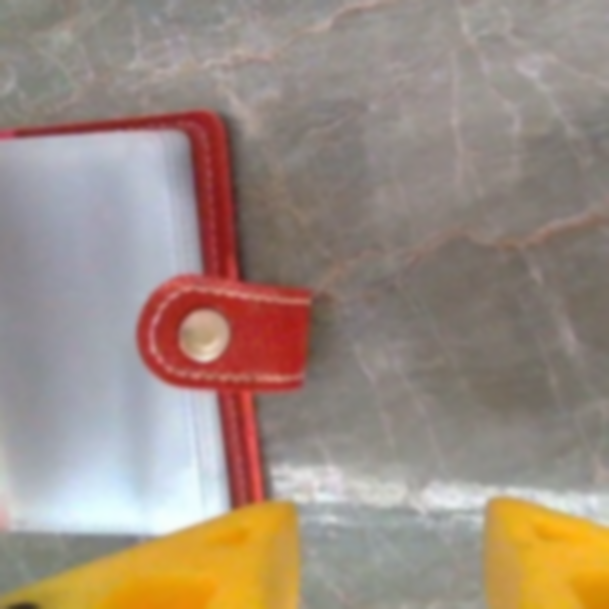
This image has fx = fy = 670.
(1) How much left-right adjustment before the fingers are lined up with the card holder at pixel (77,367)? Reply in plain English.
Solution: Best guess: 7.7 centimetres to the left.
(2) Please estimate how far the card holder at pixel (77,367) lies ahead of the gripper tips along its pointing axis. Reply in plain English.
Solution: Still 6.9 centimetres.
